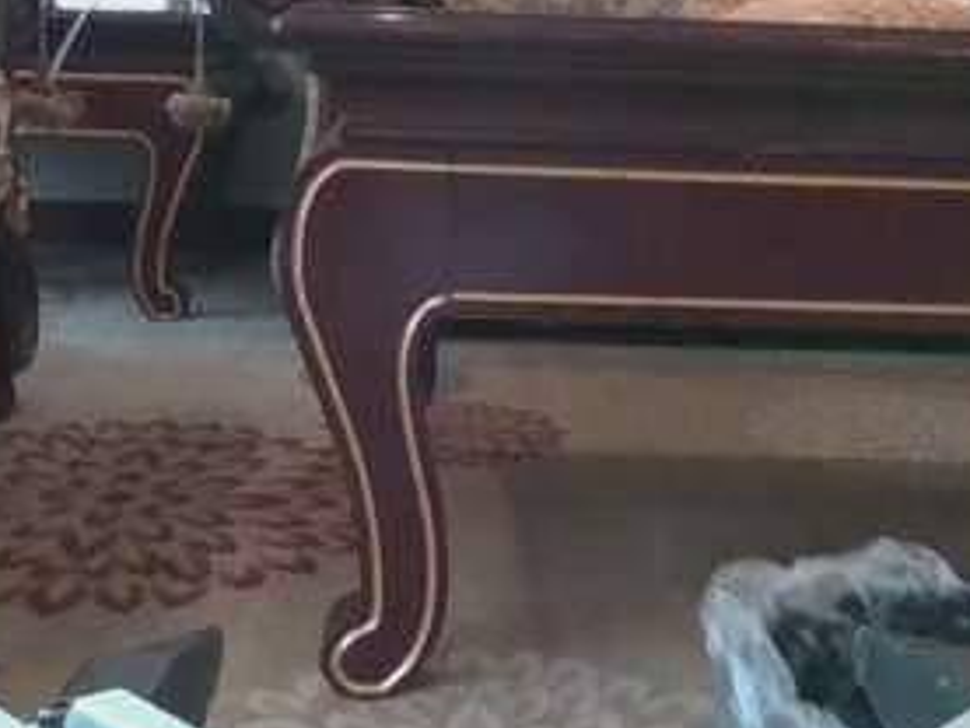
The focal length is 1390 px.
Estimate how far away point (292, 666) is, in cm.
111.2
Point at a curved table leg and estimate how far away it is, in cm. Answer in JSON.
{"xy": [362, 295], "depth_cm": 99.7}
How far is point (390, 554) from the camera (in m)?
1.042
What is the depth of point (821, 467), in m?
1.673
